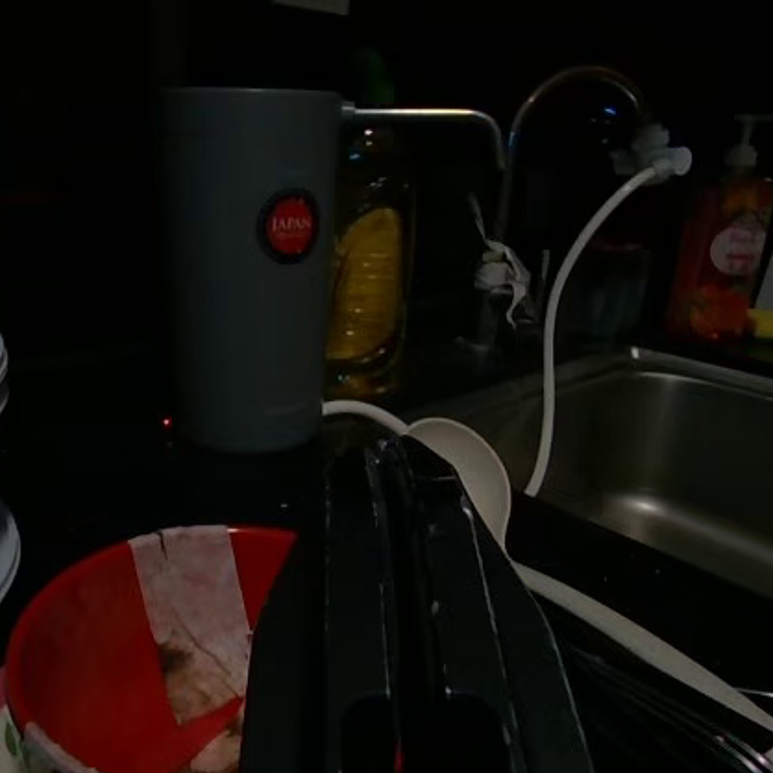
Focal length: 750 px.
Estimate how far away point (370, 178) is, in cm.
61.1
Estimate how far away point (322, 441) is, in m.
0.55
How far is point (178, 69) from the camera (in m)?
0.54
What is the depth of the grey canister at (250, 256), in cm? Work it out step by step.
Physical size ≈ 23.1 cm
Endpoints: (250, 89), (250, 452)
Size in pixels = 452 - 89 = 363 px
Depth = focal length × physical size / size in pixels = 750 × 23.1 / 363 = 47.7 cm
